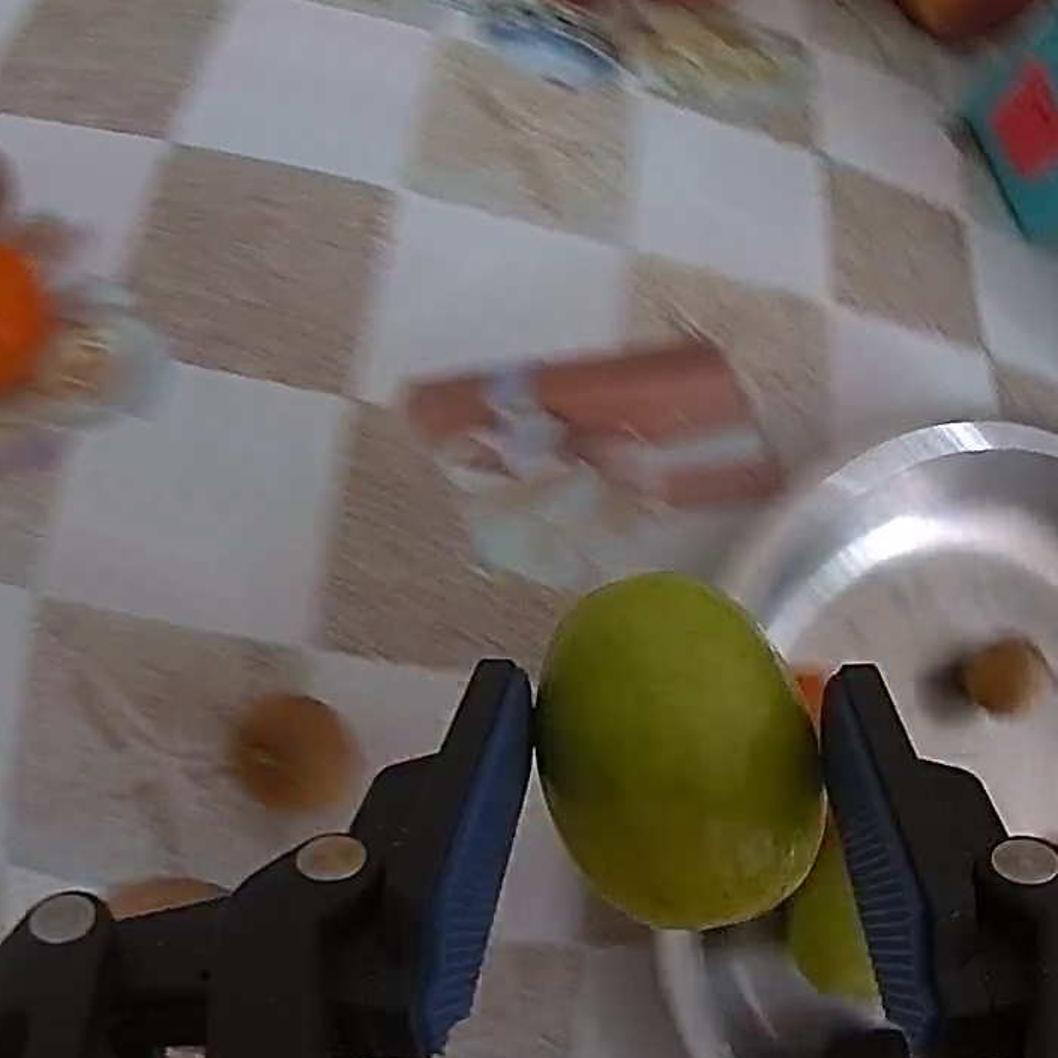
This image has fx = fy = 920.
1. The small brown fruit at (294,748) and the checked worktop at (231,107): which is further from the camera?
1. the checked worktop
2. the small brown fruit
1.
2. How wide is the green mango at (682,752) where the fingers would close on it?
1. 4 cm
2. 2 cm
1.
